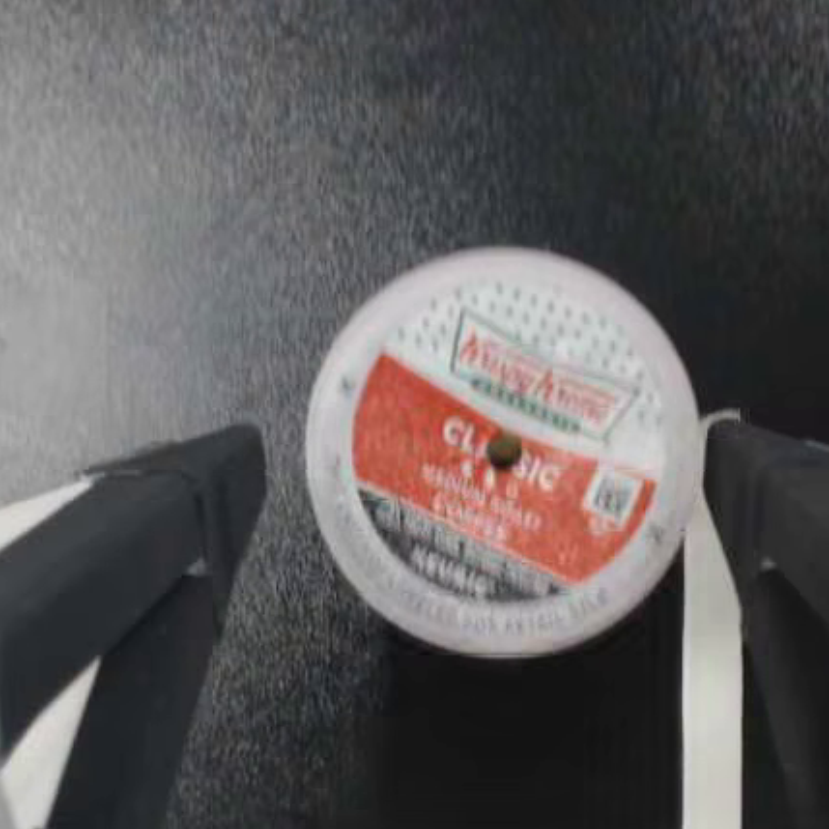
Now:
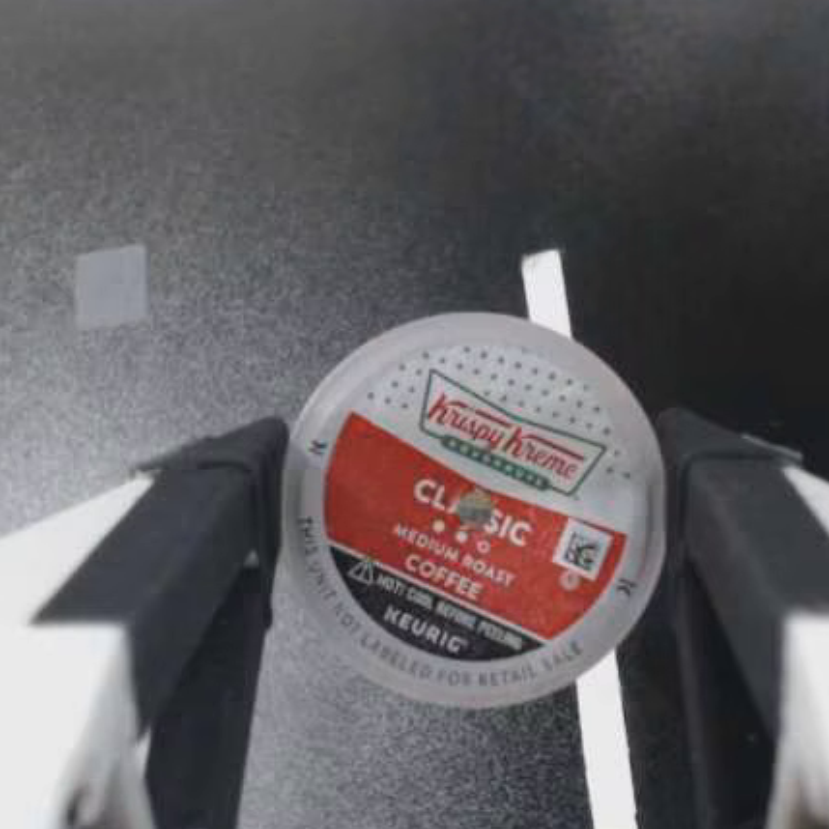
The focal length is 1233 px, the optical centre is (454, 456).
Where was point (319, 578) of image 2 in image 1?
moved
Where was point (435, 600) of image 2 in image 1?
moved
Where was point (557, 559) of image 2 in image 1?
moved
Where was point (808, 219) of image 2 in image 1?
out of view
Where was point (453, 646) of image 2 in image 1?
moved
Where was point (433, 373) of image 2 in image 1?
moved
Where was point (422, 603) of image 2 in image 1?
moved
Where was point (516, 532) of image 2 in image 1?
moved
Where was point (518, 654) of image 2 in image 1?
moved
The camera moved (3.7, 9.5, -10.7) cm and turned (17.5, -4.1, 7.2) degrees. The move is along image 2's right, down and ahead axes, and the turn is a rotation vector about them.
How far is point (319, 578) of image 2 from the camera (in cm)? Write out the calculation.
Same point in image 1: it moved, so can't triangulate
Depth by eye ≈ 12.5 cm
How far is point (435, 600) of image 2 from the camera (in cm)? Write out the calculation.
Same point in image 1: it moved, so can't triangulate
Depth by eye ≈ 12.4 cm
